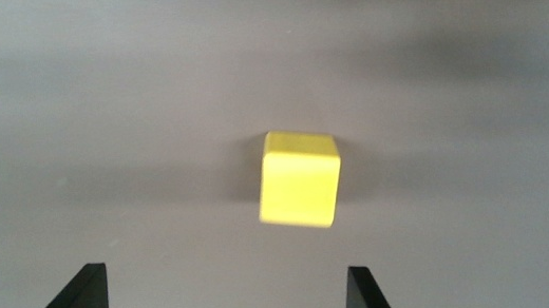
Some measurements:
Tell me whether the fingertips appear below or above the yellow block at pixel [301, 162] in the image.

The fingertips appear below the yellow block at pixel [301, 162] in the image.

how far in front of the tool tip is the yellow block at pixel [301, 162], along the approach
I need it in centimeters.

The yellow block at pixel [301, 162] is 10.5 cm ahead.

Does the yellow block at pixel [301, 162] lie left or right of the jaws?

Right, as far as I can tell.

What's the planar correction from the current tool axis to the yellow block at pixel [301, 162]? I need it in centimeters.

The alignment correction needed for the yellow block at pixel [301, 162] in gripper coordinates is 4.0 cm to the right and 2.5 cm up.

